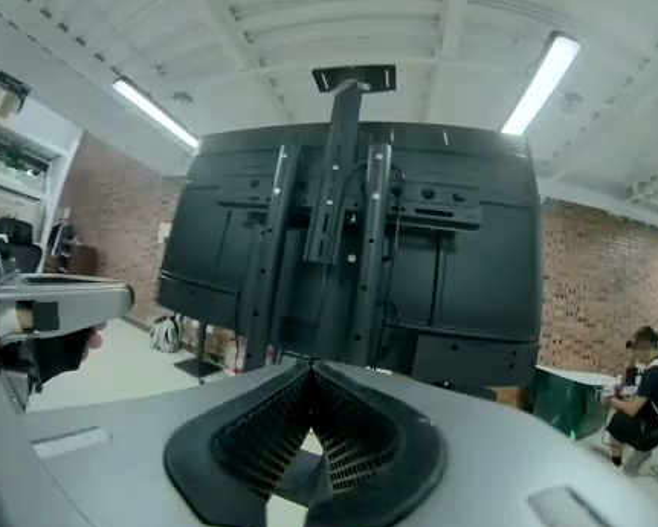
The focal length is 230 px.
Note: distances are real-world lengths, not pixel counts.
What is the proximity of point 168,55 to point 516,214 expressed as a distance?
2.622 meters

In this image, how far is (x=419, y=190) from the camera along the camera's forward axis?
46.7 cm

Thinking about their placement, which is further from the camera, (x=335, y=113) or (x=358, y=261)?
(x=335, y=113)

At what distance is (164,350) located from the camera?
91.25 inches

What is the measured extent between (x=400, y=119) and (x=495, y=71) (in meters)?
1.074

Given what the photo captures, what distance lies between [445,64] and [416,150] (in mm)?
1318

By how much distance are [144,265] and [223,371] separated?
2.129 m

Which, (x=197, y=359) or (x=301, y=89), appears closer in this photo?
(x=301, y=89)

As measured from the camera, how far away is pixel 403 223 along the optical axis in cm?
48.5

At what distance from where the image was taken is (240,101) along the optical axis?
1.943 metres

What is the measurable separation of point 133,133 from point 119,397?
308.6 centimetres

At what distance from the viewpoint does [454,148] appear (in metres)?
0.555

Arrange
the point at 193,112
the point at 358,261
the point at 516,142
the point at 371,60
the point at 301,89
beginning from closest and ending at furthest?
the point at 358,261
the point at 516,142
the point at 371,60
the point at 301,89
the point at 193,112

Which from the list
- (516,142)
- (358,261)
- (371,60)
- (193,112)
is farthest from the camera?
(193,112)

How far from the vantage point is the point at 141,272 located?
9.529 feet

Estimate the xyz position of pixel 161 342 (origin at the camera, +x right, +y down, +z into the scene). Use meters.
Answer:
(-2.019, 0.994, 2.319)

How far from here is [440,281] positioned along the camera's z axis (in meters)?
0.509

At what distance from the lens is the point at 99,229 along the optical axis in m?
3.243

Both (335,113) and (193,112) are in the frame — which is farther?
(193,112)

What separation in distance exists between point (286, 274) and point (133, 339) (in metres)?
3.179

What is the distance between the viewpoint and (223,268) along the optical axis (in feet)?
2.086

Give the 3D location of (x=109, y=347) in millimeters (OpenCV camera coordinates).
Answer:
(-2485, 1004, 1903)

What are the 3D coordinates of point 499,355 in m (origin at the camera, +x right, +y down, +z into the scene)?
(0.382, 0.206, 0.436)
